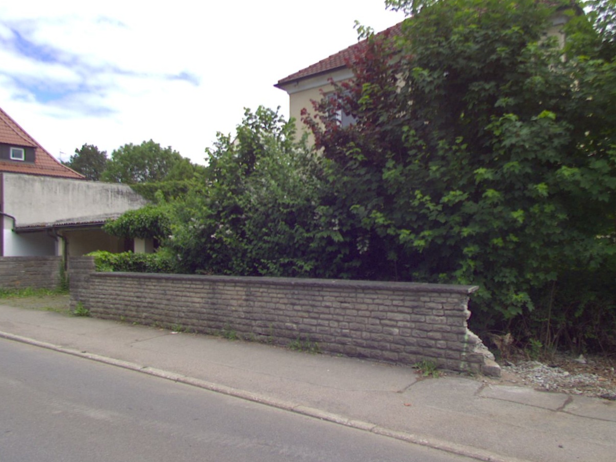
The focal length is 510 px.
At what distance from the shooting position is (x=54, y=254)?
21.4 meters

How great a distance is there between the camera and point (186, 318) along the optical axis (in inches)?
345

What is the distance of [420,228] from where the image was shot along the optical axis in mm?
7486

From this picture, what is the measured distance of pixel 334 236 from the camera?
27.4 feet

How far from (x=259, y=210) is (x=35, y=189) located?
15.6 metres

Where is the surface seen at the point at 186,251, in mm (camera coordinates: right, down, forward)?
(-2522, 408, 10434)

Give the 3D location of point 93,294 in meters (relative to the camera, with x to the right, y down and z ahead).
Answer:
(-4.56, 1.31, 10.60)

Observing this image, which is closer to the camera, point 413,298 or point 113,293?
point 413,298

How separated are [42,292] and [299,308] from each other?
533 inches

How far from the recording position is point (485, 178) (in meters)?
7.50

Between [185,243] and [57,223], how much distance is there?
13.5 m

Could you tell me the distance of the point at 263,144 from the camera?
30.3ft

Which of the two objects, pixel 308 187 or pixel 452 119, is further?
pixel 308 187

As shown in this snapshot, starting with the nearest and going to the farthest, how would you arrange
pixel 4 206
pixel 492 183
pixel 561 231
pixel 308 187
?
pixel 561 231 < pixel 492 183 < pixel 308 187 < pixel 4 206

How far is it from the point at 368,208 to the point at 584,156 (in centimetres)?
292

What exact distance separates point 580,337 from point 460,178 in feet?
11.4

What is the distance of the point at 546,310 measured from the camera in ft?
24.2

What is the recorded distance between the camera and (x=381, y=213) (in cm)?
727

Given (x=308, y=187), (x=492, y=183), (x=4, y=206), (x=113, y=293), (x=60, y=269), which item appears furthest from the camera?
(x=4, y=206)

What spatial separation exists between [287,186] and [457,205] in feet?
9.11

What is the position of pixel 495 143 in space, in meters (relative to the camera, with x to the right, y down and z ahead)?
(2.65, -1.20, 7.37)

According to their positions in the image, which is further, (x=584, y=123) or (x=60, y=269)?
(x=60, y=269)

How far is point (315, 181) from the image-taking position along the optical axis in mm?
8332
